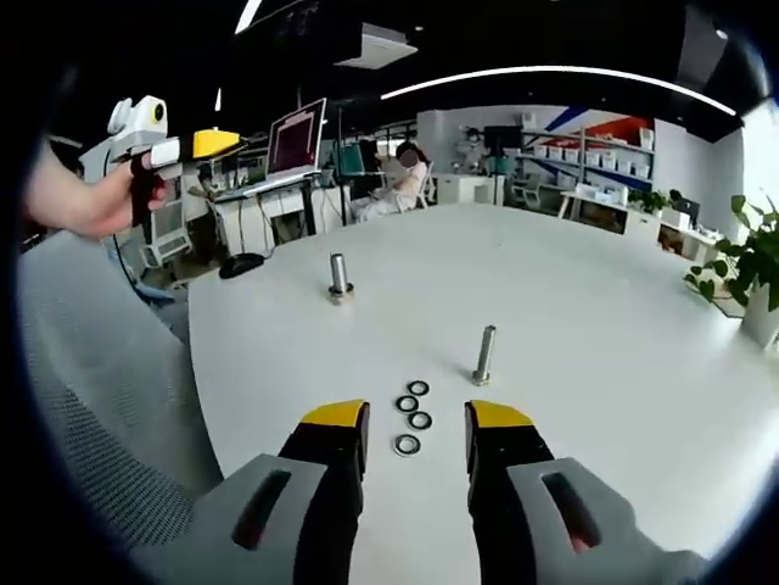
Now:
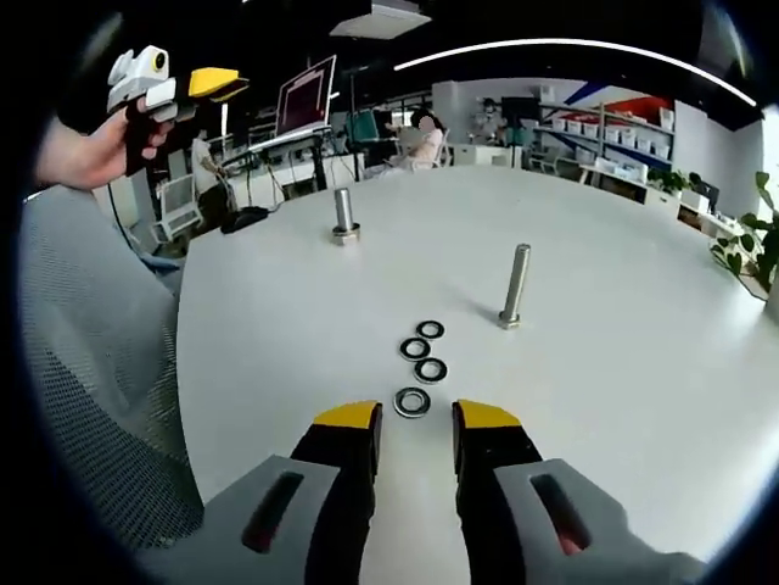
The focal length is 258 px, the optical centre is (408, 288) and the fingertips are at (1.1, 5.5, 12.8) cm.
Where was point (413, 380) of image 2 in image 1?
[406, 429]
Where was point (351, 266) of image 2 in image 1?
[347, 325]
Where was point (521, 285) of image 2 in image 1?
[490, 352]
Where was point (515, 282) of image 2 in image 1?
[484, 351]
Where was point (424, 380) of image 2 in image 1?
[414, 429]
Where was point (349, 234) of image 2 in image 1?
[345, 296]
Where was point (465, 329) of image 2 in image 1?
[446, 387]
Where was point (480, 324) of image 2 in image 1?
[458, 383]
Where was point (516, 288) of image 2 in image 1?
[486, 354]
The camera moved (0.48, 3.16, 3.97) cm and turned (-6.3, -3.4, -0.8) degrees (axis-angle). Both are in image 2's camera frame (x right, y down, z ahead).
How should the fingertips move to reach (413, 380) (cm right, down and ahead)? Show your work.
In image 1: (406, 429)
Lens distortion: too large to triangulate
Depth ≈ 13.4 cm
Right of the camera ≈ 0.3 cm
Down from the camera ≈ 5.0 cm
From the fingertips = (right, down, depth) - fingertips = (0.3, 5.0, 13.4) - (1.1, 5.5, 12.8) = (-0.8, -0.5, 0.6) cm
Would the fingertips close on that exact spot? maybe
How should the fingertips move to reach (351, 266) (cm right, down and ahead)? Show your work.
In image 1: (347, 325)
Lens distortion: too large to triangulate
Depth ≈ 24.8 cm
Right of the camera = (x - centre x) · depth / focal length = (351 - 408) · 24.8 / 258 = -5.5 cm
Down from the camera = (y - centre y) · depth / focal length = (266 - 288) · 24.8 / 258 = -2.1 cm
From the fingertips = (right, down, depth) - fingertips = (-5.5, -2.1, 24.8) - (1.1, 5.5, 12.8) = (-6.6, -7.6, 12.0) cm
Would the fingertips close on that exact spot? no
